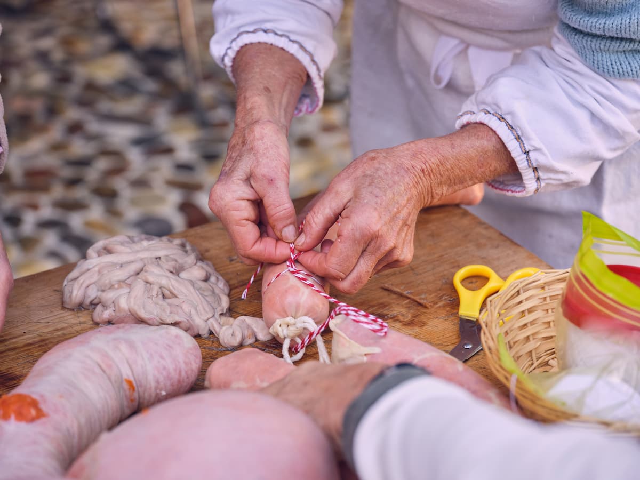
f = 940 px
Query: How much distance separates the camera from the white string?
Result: around 86.5cm
